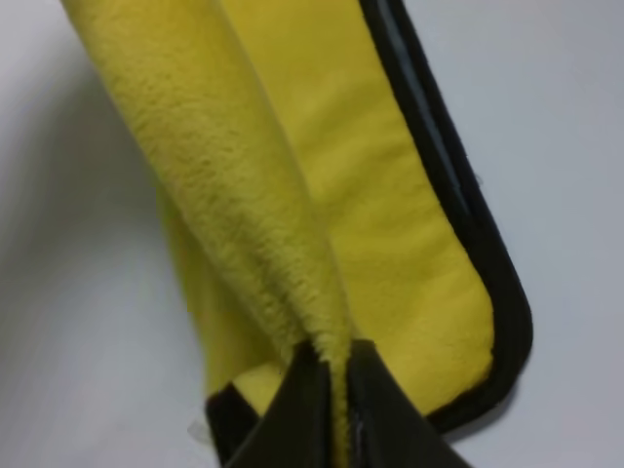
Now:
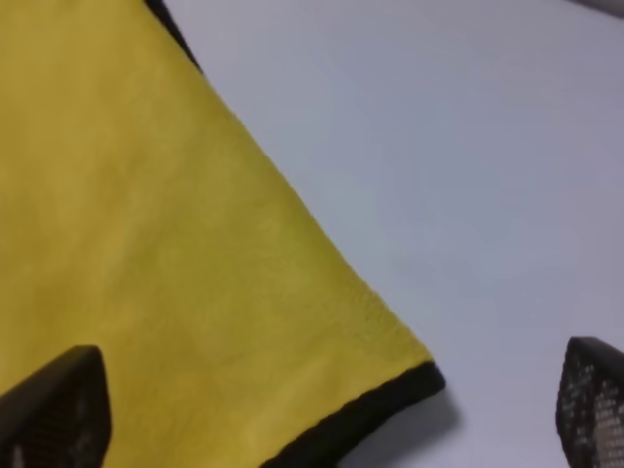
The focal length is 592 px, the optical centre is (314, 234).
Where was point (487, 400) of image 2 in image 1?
[607, 394]
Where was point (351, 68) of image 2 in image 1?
[570, 66]
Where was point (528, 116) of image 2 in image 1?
out of view
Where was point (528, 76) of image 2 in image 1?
out of view
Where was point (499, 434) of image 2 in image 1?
[609, 425]
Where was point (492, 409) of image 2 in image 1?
[609, 403]
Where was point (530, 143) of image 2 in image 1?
out of view
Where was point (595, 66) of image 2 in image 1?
out of view
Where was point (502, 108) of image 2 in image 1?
out of view
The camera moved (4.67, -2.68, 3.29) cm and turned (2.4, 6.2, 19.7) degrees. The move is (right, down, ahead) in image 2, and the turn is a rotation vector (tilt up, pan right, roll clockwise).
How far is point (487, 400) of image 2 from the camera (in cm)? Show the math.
In image 1: (607, 394)
Lens distortion: small
Corrected for the turn = (607, 394) rotated by (-2.4, -6.2, -19.7) degrees = (573, 318)
Shift in x = 573 - 487 = 86 px
Pixels from centre = 573 - 314 = 259 px
Depth = (focal length * move right - pixels from centre * move ahead) / shift = (592 * 4.67 - 259 * 3.29) / 86 = (2764.64 - 852.11) / 86 = 1912.53 / 86 = 22.2 cm
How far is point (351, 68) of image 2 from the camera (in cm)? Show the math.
In image 1: (570, 66)
Lens distortion: small
Corrected for the turn = (570, 66) rotated by (-2.4, -6.2, -19.7) degrees = (432, 35)
Shift in x = 432 - 351 = 81 px
Pixels from centre = 432 - 314 = 118 px
Depth = (focal length * move right - pixels from centre * move ahead) / shift = (592 * 4.67 - 118 * 3.29) / 81 = (2764.64 - 388.22) / 81 = 2376.42 / 81 = 29.3 cm
